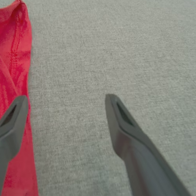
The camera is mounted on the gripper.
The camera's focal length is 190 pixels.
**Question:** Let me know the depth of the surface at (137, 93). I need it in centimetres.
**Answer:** around 15.9 centimetres

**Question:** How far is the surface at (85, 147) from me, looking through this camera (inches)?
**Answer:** around 4.8 inches

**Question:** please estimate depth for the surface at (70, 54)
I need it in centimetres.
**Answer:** around 17.8 centimetres

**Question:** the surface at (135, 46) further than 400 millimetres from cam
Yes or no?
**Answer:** no

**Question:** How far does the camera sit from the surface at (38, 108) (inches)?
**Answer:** around 5.3 inches

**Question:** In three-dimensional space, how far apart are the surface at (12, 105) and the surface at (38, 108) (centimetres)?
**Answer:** around 4.3 centimetres

